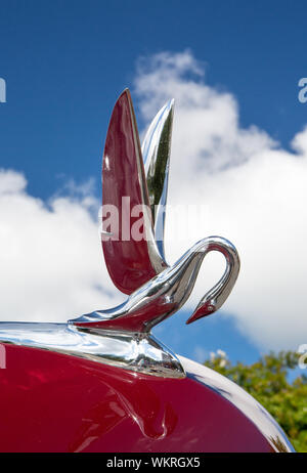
The red wing at x=125, y=199 lies at a distance from the chrome hood ornament at x=148, y=251 of about 44 mm.
Looking through the camera, the red wing at x=125, y=199 is about 661 mm away.
Point x=27, y=384 appears at a camera distance of 600 mm.
